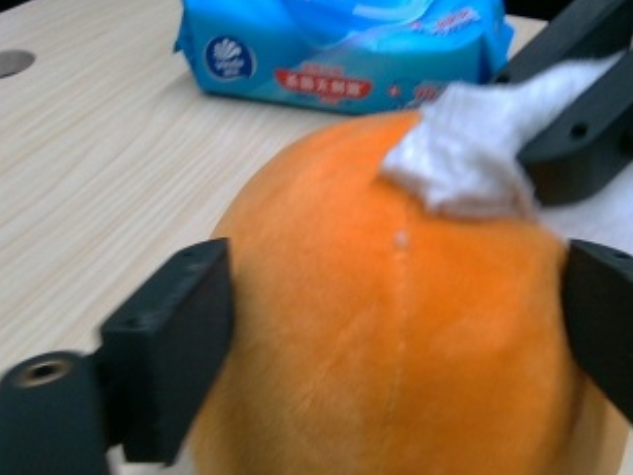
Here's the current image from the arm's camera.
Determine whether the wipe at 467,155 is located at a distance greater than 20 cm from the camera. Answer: no
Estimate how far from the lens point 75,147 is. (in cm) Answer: roughly 28.5 cm
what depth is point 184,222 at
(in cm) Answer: roughly 23.6 cm
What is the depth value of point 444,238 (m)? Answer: roughly 0.088 m
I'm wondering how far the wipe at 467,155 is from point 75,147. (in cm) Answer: roughly 26.9 cm
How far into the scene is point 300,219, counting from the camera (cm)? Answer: roughly 10.0 cm
